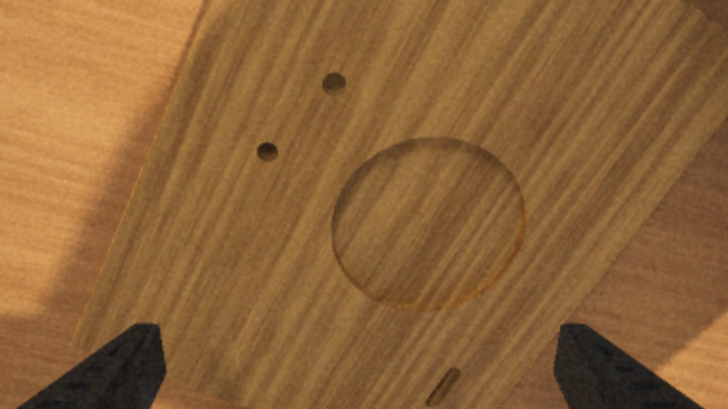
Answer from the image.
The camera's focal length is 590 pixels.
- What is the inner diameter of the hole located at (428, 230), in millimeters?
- 51 mm
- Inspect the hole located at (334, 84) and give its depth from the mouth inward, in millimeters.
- 4 mm
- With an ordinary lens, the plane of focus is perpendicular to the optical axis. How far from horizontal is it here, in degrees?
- 24 deg
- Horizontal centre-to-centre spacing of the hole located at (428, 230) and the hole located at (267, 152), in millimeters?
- 46 mm
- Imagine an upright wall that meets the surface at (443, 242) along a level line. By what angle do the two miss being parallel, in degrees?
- 90 deg
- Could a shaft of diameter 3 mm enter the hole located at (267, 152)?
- yes
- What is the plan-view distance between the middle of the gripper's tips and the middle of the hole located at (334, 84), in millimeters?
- 54 mm
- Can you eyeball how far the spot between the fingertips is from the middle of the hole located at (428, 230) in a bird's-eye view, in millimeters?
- 25 mm
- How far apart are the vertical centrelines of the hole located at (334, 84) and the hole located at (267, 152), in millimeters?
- 23 mm
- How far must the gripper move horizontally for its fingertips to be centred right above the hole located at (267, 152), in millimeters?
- 43 mm
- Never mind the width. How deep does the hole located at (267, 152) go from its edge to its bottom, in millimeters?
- 8 mm
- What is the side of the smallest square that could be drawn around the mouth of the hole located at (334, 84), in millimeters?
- 6 mm
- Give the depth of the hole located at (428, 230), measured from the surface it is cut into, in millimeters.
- 4 mm
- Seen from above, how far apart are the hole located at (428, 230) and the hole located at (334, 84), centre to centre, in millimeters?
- 45 mm
